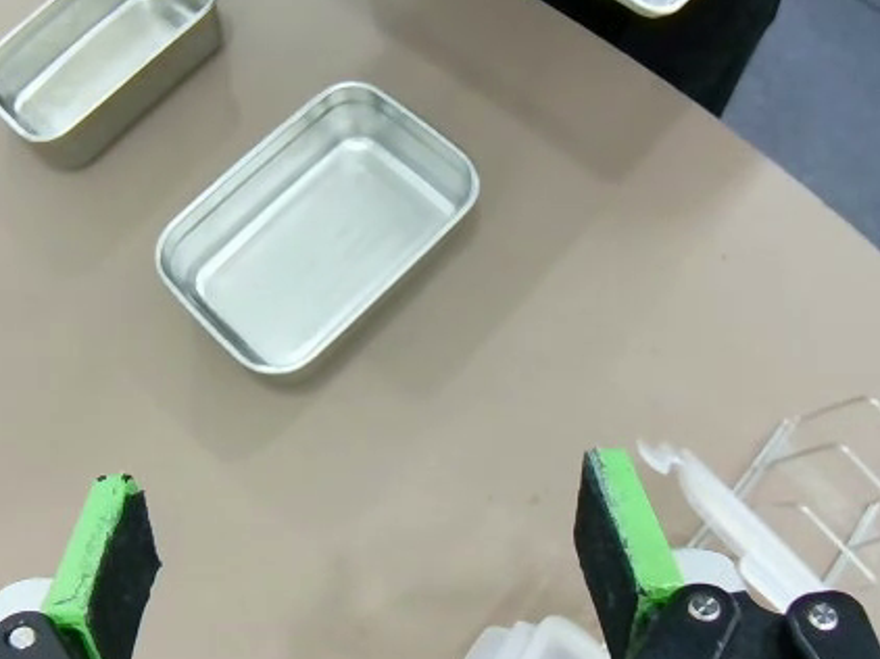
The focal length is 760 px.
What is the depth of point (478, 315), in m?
0.476
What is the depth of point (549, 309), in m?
0.473
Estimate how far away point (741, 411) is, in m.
0.436
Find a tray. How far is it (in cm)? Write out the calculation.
Position in the image: (324, 215)
Opposite edges: (206, 325), (423, 121)
Apparent size = √((423 − 206)² + (325 − 121)²) = 298 px
True size ≈ 19.0 cm
Depth = focal length × true size / apparent size = 760 × 19.0 / 298 = 48.5 cm
